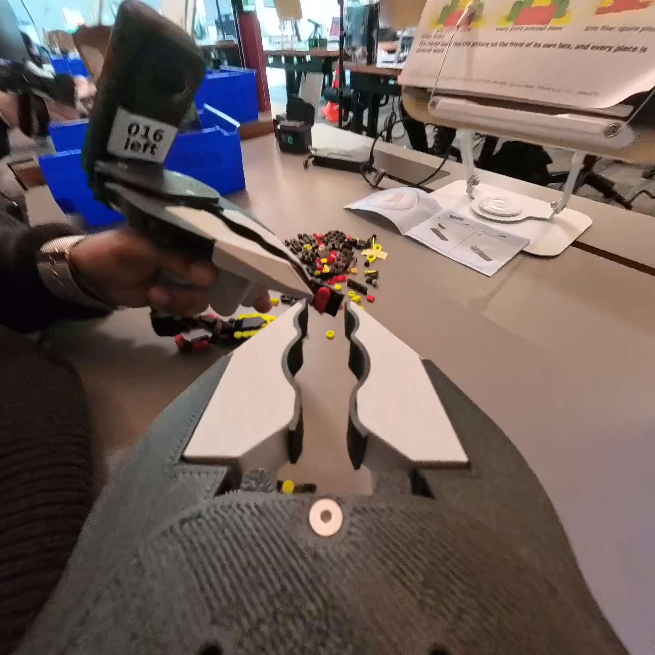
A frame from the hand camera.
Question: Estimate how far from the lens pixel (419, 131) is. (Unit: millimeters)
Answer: 2063 millimeters

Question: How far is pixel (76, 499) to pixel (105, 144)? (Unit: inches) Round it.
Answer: 8 inches

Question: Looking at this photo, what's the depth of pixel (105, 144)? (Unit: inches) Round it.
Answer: 7 inches

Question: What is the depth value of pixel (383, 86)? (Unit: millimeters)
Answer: 1823 millimeters

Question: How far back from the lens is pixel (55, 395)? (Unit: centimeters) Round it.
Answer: 18 centimeters

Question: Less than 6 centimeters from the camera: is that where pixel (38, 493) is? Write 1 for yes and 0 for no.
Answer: 0

